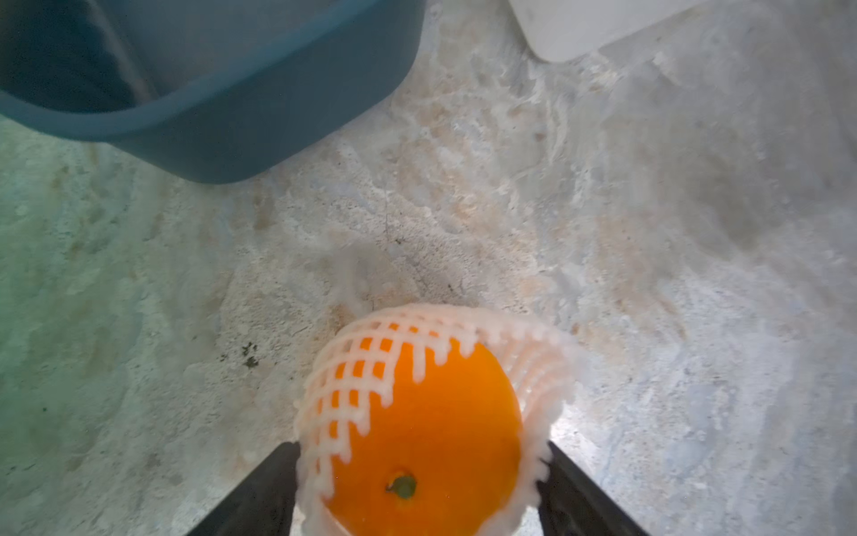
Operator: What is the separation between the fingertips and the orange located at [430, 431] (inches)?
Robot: About 0.6 in
